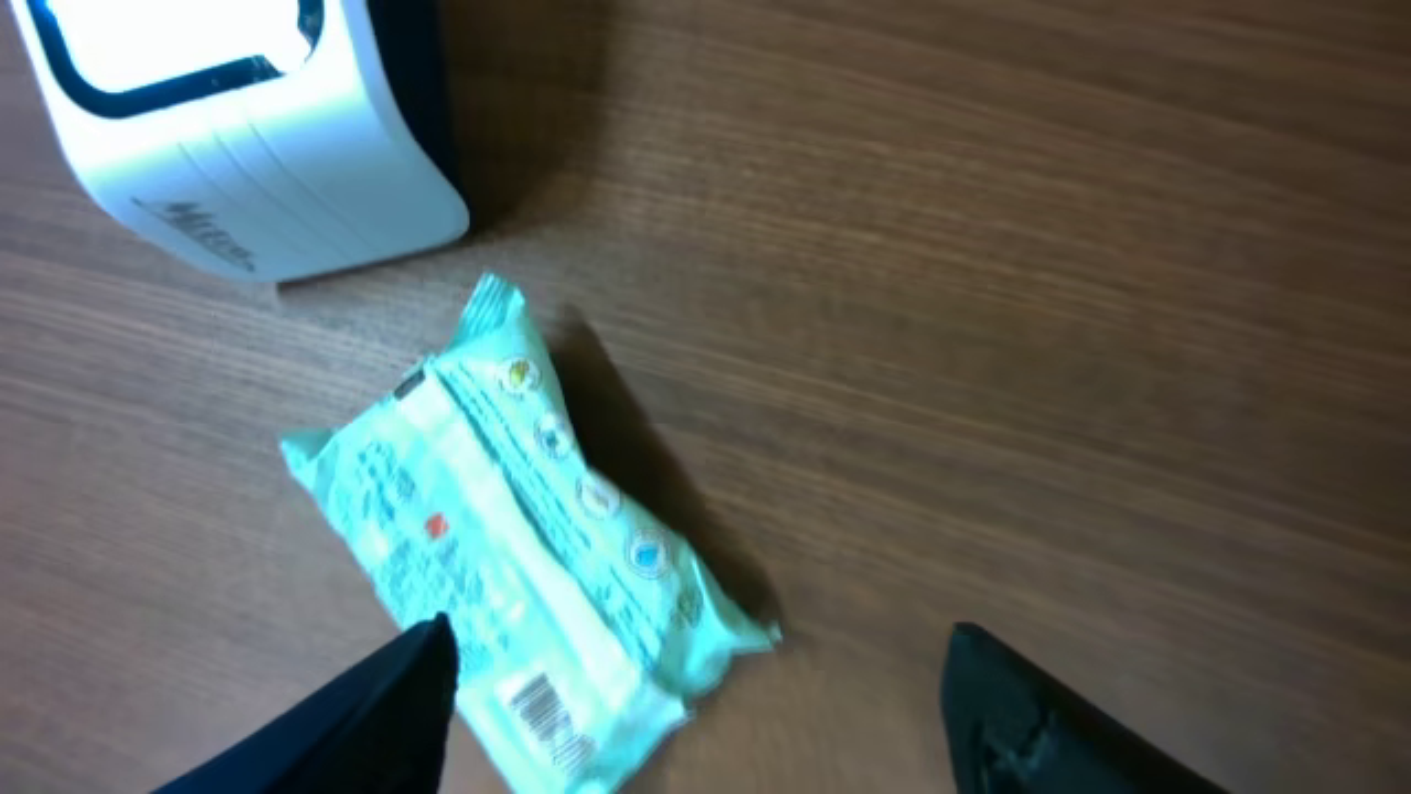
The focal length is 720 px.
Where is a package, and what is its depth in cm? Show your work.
Pixel: (497, 539)
Endpoints: (400, 388), (662, 734)
Span in the image = √((662 − 400)² + (734 − 388)²) = 434 px
True span ≈ 11.5 cm
Distance from the camera = focal length × true span / span in the image = 720 × 11.5 / 434 = 19.1 cm
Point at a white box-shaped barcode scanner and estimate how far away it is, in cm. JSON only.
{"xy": [252, 113], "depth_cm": 17.0}
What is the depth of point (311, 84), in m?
0.167
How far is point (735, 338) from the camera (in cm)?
20.7
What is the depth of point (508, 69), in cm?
22.9
